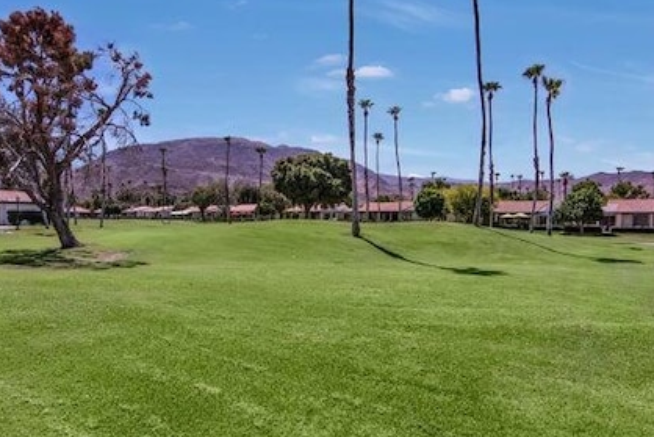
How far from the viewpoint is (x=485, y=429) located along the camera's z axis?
618 centimetres

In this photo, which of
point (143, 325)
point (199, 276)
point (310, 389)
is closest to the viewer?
point (310, 389)

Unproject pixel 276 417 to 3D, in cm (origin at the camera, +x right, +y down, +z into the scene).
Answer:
(-46, 181, 630)

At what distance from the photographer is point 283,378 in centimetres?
739

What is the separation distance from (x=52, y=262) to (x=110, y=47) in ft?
30.3

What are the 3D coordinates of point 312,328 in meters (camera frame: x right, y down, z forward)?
(-0.21, 1.57, 9.93)

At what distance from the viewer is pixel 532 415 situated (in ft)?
21.6

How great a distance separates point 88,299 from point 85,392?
502 cm

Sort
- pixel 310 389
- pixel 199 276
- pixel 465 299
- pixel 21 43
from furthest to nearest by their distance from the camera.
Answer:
1. pixel 21 43
2. pixel 199 276
3. pixel 465 299
4. pixel 310 389

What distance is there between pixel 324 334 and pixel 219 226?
96.1 ft

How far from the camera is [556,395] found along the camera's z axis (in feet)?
23.7

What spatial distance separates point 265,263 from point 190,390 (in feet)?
53.6

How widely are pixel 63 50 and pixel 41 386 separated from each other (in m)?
20.8

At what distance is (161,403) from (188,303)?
5285mm

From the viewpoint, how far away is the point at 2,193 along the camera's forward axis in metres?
77.1

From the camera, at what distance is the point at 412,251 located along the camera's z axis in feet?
113

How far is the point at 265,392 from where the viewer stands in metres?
6.93

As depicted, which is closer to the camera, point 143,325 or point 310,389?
point 310,389

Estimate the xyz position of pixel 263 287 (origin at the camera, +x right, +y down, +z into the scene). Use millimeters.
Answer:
(-1334, 1451, 14595)

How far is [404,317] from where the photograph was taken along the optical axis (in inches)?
437

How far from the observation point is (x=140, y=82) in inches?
1063

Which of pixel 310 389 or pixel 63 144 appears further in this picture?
pixel 63 144

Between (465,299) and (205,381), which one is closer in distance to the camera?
(205,381)
